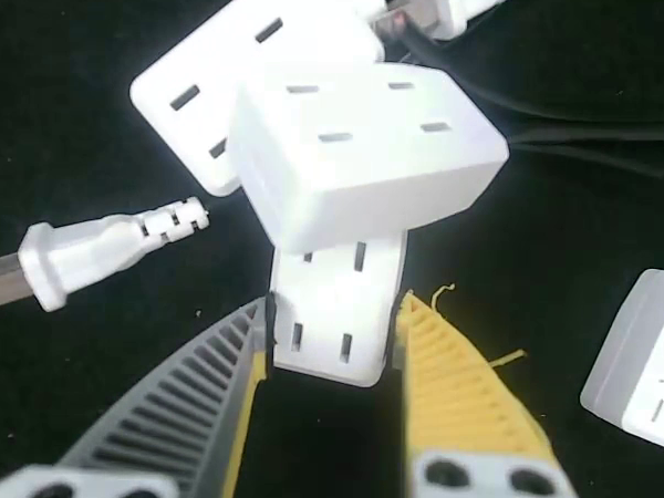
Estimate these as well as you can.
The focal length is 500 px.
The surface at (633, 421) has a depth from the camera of 15 cm.
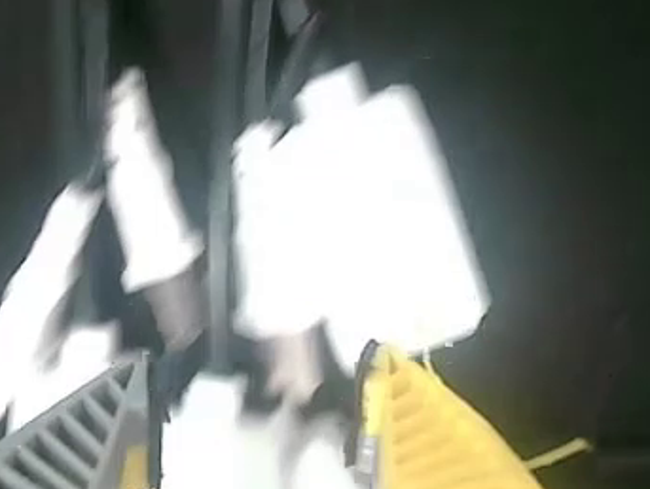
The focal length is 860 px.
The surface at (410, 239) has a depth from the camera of 19 cm.
